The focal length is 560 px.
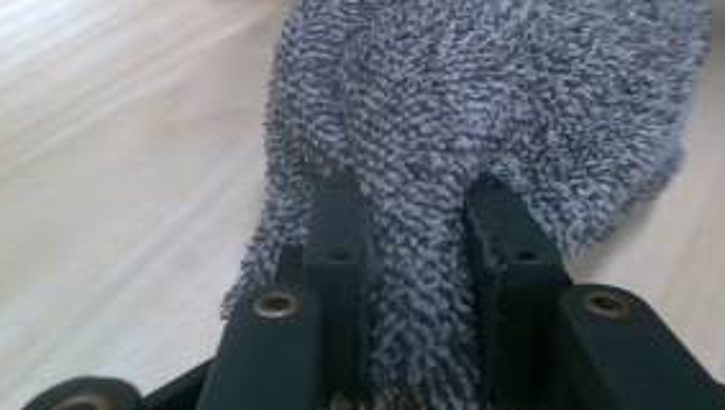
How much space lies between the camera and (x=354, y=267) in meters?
0.074

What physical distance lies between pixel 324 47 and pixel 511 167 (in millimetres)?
47

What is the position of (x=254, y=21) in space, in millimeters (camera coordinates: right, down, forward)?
(-37, -63, 187)

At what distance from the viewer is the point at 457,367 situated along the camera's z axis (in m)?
0.082

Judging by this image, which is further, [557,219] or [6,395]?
[6,395]

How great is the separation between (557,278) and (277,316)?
3.6 centimetres

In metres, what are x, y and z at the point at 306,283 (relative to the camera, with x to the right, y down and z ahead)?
(-0.008, 0.010, 0.075)

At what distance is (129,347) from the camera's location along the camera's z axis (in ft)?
0.432

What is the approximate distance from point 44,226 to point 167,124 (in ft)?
0.142

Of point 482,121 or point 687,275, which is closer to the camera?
point 482,121

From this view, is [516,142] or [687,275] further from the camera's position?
[687,275]

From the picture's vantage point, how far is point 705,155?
20.2 cm

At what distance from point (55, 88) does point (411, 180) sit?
12.1 cm

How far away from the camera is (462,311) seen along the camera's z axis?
0.278 feet

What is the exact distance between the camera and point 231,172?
0.520 ft

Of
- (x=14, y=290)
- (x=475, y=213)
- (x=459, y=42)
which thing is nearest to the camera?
(x=475, y=213)

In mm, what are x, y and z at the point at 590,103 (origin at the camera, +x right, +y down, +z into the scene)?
(44, -19, 106)

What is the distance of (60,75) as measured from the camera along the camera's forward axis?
0.162 metres

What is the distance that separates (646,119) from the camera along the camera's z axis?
10.6 cm

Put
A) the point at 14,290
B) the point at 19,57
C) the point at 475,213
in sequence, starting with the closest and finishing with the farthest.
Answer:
1. the point at 475,213
2. the point at 14,290
3. the point at 19,57

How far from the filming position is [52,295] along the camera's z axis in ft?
0.436

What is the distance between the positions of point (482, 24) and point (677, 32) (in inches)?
1.65

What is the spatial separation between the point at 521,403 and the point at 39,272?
116mm
